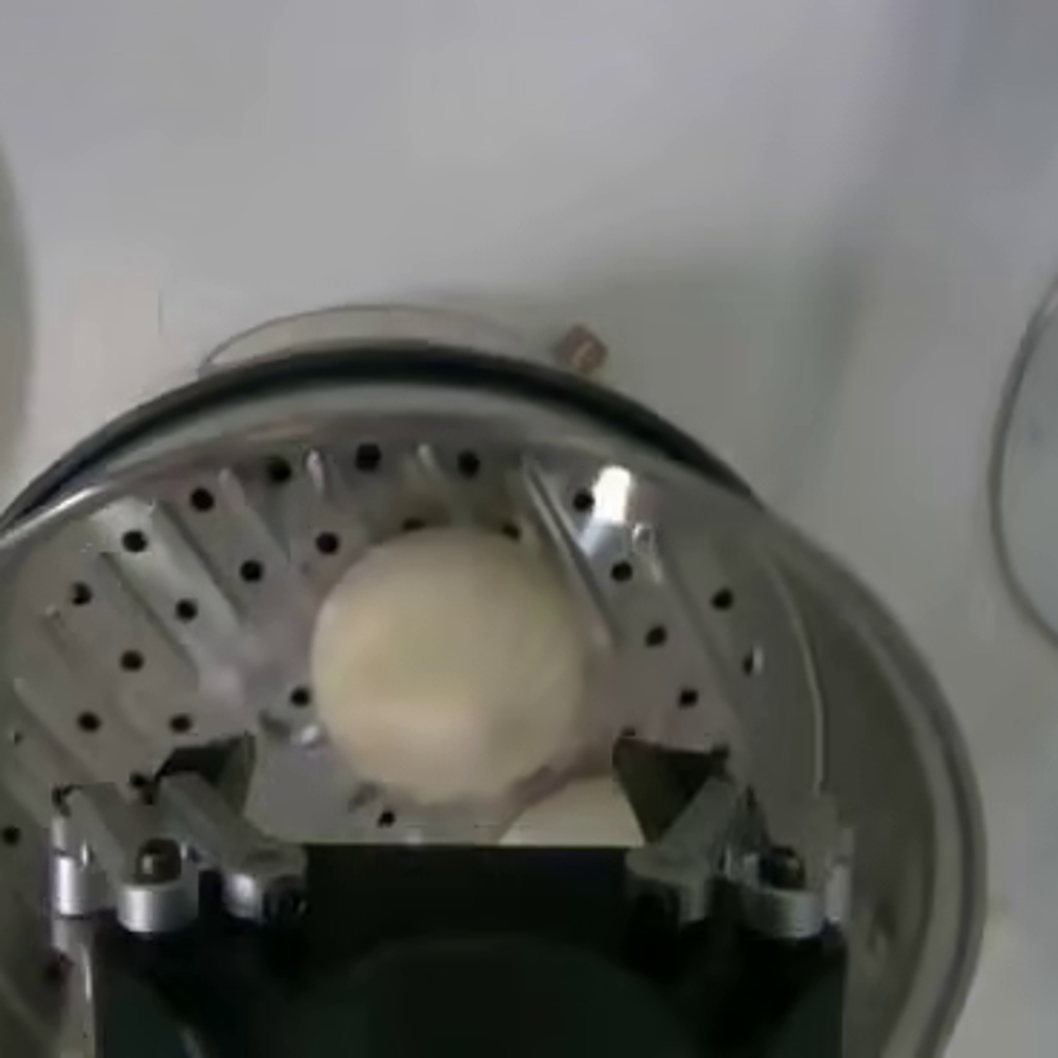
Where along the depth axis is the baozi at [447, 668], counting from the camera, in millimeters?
242 millimeters.

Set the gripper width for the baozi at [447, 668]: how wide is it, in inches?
2.9 inches.

